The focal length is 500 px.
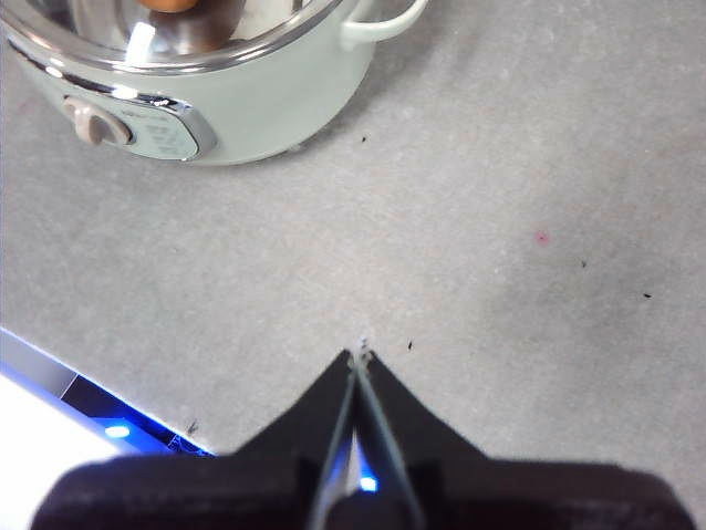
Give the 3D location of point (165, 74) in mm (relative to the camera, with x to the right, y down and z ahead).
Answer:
(-97, -98, 260)

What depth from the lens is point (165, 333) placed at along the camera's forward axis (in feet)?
1.207

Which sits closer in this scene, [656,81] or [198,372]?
[198,372]

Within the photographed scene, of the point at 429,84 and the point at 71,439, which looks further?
the point at 429,84

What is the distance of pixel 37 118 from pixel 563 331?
44.1 centimetres

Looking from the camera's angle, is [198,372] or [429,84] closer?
[198,372]

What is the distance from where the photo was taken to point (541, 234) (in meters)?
0.393

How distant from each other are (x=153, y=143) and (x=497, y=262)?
0.851ft

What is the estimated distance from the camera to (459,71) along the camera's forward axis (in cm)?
41.9

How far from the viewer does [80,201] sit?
385 millimetres

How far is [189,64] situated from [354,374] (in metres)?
0.213

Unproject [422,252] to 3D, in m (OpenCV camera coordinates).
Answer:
(0.054, -0.010, 0.387)

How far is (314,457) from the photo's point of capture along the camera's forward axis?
0.250ft

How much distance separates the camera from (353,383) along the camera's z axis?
4.24 inches

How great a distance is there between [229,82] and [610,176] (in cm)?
30.7

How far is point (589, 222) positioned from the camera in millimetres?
396

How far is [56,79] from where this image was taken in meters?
0.278
